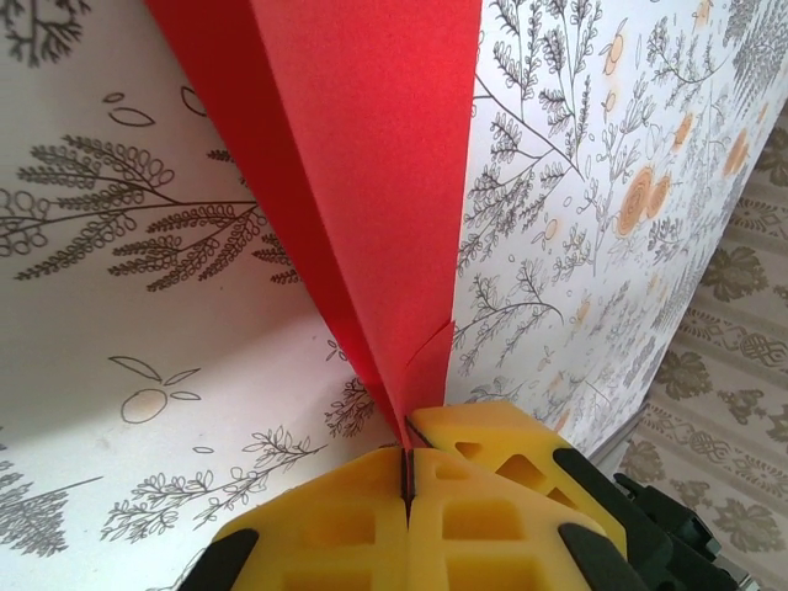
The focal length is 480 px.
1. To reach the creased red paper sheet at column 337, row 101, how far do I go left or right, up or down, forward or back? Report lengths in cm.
left: 1.3 / up: 6.5 / forward: 2.9
